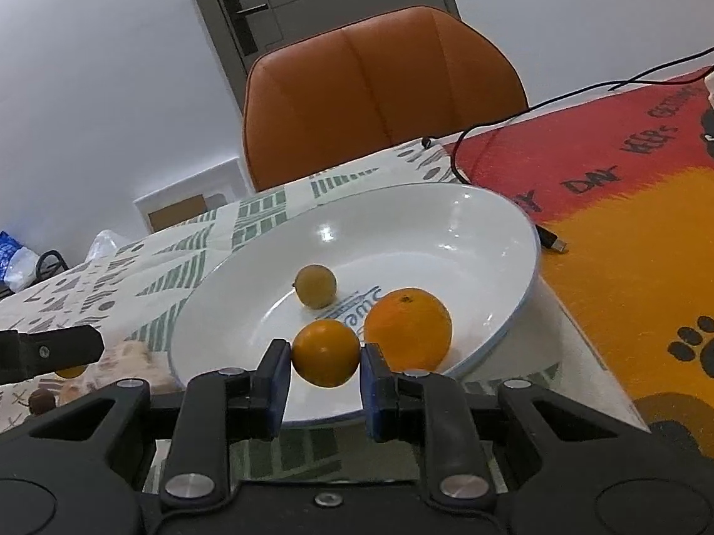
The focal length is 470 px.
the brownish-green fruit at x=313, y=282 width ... 26 mm
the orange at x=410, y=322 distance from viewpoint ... 200 mm
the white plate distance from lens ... 274 mm
